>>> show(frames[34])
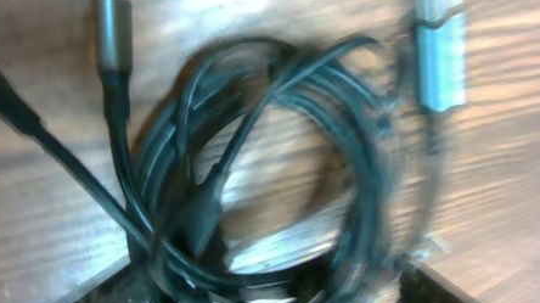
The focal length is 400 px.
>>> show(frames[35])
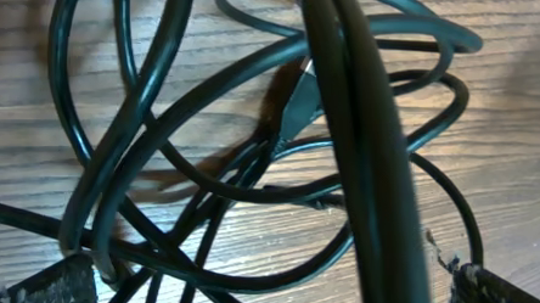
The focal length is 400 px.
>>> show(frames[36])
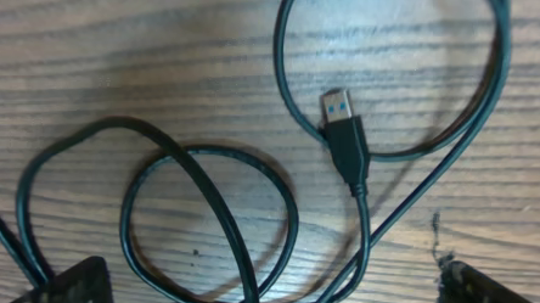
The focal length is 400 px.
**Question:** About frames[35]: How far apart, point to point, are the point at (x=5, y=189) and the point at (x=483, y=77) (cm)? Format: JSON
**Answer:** {"value_cm": 24.6}

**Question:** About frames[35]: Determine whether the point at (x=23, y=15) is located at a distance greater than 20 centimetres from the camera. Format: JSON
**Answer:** {"value": false}

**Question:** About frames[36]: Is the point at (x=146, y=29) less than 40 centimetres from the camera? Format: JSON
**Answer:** {"value": true}

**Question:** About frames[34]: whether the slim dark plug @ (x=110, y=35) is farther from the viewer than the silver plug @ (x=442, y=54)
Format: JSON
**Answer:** {"value": false}

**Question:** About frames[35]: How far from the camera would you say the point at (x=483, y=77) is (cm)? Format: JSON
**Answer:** {"value_cm": 23.1}

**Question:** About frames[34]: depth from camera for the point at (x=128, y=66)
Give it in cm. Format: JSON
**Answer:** {"value_cm": 13.4}

